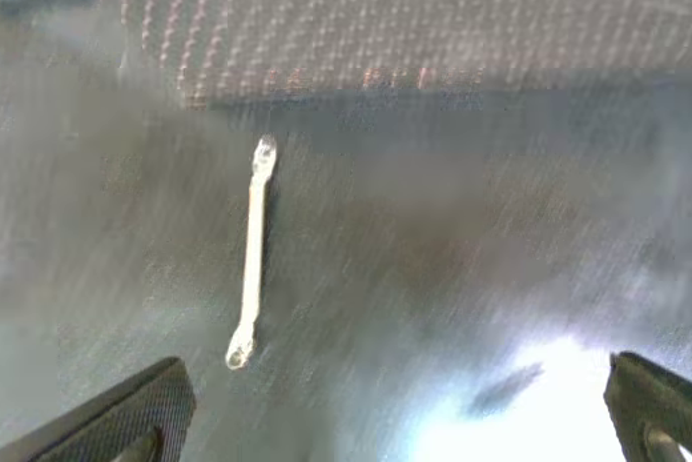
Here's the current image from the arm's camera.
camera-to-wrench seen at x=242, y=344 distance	376mm
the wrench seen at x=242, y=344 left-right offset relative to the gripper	141mm left
